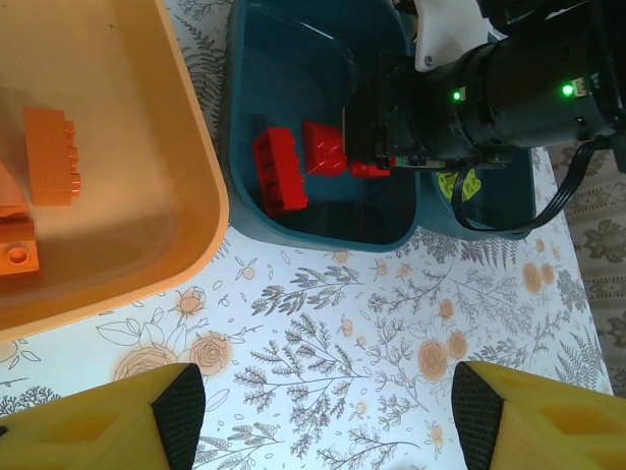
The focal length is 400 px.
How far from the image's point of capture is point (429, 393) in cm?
37.3

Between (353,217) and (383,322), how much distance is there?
10.1cm

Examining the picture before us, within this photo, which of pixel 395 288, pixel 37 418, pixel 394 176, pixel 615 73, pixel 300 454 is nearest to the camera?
pixel 37 418

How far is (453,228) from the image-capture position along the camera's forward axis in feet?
1.263

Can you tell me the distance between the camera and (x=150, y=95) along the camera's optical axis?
270mm

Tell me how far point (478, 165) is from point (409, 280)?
167 mm

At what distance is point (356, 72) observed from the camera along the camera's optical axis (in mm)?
403

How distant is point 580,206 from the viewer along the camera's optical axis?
24.95 inches

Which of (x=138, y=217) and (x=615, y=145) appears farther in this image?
(x=138, y=217)

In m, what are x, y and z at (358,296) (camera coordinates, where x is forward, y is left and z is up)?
(0.353, -0.041, -0.055)

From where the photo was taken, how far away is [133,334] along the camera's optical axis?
25.4 centimetres

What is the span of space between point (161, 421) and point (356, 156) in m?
0.236

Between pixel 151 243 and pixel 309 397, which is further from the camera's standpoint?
pixel 309 397

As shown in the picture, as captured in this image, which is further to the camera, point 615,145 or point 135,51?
point 135,51

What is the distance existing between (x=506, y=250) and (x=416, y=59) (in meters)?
0.331

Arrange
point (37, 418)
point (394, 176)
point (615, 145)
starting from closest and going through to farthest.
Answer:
1. point (37, 418)
2. point (615, 145)
3. point (394, 176)

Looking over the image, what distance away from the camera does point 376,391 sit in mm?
342

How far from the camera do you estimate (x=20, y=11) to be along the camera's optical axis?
25.6 cm

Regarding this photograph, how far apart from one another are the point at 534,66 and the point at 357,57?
261 millimetres

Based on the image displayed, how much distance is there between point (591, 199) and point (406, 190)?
0.467 meters

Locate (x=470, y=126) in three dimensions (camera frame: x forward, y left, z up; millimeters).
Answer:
(206, -83, 57)

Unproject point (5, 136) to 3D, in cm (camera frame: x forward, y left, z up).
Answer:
(23.7, 18.3, 5.9)

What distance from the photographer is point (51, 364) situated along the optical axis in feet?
0.748
